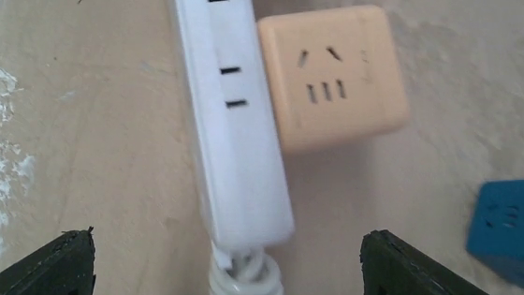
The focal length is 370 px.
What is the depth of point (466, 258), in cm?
26.6
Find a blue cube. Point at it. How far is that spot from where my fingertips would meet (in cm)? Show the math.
Where the fingertips would meet: pixel (227, 253), depth ≈ 9.6 cm
Blue cube: pixel (496, 239), depth ≈ 25.0 cm
Forward = object depth − fingertip depth = 25.0 − 9.6 = 15.4 cm
Right of the fingertips ≈ 18.7 cm
Down from the fingertips ≈ 4.5 cm
Distance = √(forward² + right² + down²) = √(15.4² + 18.7² + 4.5²) = 24.6 cm
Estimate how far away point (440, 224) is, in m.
0.264
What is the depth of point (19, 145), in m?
0.184
